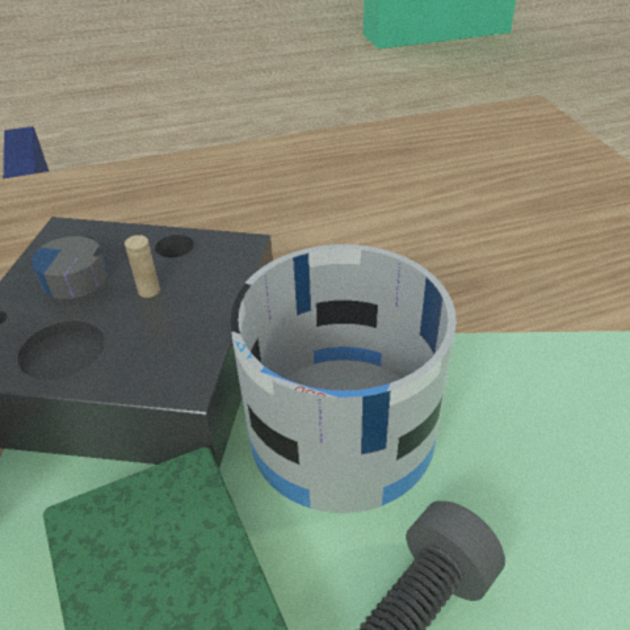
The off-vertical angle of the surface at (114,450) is 0°.
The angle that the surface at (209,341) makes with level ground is 0°.
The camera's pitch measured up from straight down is 47°.
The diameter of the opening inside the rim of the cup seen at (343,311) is 3.4 inches.
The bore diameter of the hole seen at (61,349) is 1.5 inches.
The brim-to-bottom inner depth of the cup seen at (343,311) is 3.0 inches.
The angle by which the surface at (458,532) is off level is 3°.
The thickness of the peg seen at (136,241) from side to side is 0.4 inches.
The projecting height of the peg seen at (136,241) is 1.2 inches.
